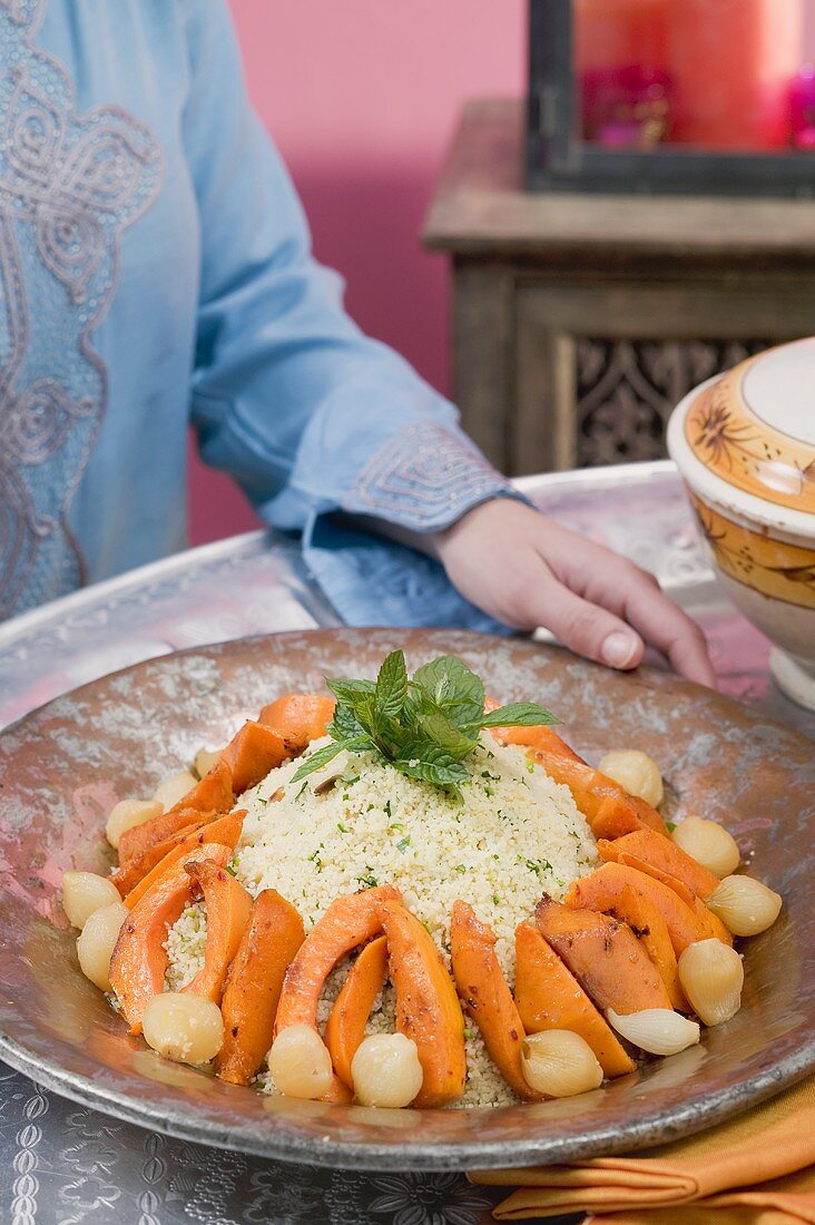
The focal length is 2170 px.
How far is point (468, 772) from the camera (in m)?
0.949
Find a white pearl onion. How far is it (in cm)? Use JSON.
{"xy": [656, 1029], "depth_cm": 86.2}
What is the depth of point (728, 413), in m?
1.051
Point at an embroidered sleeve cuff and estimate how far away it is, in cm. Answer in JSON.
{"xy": [425, 479], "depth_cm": 124.9}
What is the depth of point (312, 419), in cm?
135.3
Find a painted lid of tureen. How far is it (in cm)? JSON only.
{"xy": [762, 425], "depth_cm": 102.5}
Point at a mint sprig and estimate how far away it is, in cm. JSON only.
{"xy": [416, 719], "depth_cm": 93.3}
